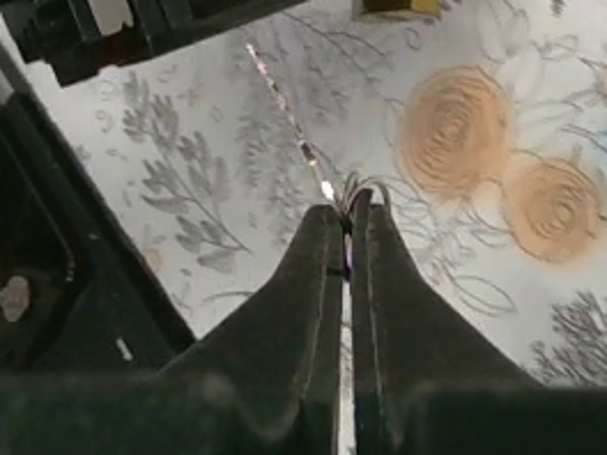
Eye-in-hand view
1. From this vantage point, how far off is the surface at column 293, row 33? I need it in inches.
It's roughly 12.3 inches from the lens.
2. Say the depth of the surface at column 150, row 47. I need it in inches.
Approximately 6.7 inches.
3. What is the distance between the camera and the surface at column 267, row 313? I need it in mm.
Maybe 100 millimetres.
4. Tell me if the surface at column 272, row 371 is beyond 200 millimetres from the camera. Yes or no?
no
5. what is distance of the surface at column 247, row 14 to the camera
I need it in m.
About 0.183 metres from the camera.
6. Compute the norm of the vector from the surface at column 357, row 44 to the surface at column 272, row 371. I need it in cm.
My estimate is 21.9 centimetres.
